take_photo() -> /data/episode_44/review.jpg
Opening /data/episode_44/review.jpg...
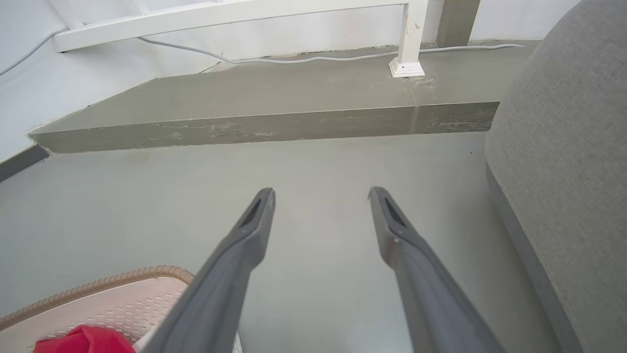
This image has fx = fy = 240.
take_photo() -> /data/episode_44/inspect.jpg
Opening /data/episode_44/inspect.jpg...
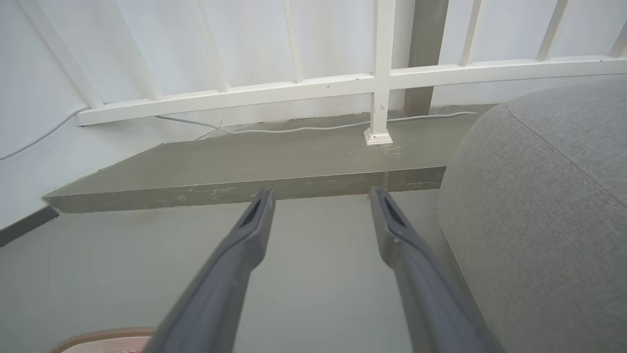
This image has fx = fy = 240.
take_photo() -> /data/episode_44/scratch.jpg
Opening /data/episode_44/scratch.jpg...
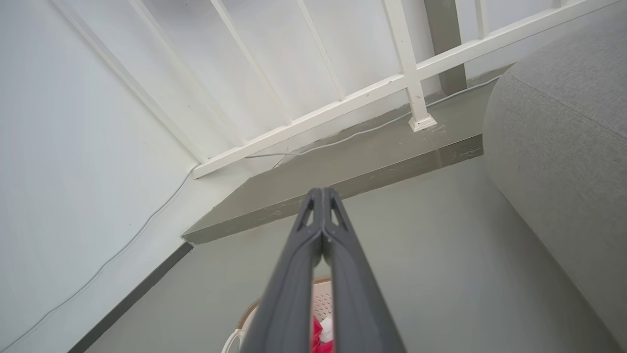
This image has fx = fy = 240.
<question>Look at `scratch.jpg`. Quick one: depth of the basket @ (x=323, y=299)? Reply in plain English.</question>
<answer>The basket @ (x=323, y=299) is at a depth of 45.8 centimetres.</answer>
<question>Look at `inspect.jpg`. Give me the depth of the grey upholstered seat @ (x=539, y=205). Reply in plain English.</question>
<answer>Measured from the camera, the grey upholstered seat @ (x=539, y=205) is 21.6 centimetres away.</answer>
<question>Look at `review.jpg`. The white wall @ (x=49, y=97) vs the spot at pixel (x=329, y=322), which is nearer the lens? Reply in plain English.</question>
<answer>Comparing the white wall @ (x=49, y=97) and the spot at pixel (x=329, y=322), the smaller distance from the camera belongs to the spot at pixel (x=329, y=322).</answer>
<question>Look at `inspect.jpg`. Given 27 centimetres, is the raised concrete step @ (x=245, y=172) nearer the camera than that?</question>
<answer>no</answer>
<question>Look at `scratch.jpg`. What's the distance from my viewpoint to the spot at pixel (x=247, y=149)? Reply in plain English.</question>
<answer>Looking through the camera, the spot at pixel (x=247, y=149) is about 88.0 centimetres away.</answer>
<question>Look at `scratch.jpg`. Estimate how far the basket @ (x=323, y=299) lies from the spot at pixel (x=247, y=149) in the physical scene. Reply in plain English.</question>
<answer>The basket @ (x=323, y=299) lies at a distance from the spot at pixel (x=247, y=149) of about 59.6 centimetres.</answer>
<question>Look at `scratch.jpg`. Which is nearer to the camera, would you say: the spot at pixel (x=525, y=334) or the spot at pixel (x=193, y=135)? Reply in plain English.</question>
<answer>From the camera's viewpoint, the closer of the spot at pixel (x=525, y=334) and the spot at pixel (x=193, y=135) is the spot at pixel (x=525, y=334).</answer>
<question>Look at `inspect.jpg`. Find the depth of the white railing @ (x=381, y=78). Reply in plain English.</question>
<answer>Seen from the camera, the white railing @ (x=381, y=78) lies at a depth of 58.6 centimetres.</answer>
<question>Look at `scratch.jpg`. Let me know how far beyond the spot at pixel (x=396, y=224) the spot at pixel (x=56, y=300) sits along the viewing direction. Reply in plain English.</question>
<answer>Taking the spot at pixel (x=396, y=224) as the reference, the spot at pixel (x=56, y=300) is farther away by 14.6 centimetres.</answer>
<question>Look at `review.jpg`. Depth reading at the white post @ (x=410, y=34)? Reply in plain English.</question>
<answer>Looking through the camera, the white post @ (x=410, y=34) is about 50.9 centimetres away.</answer>
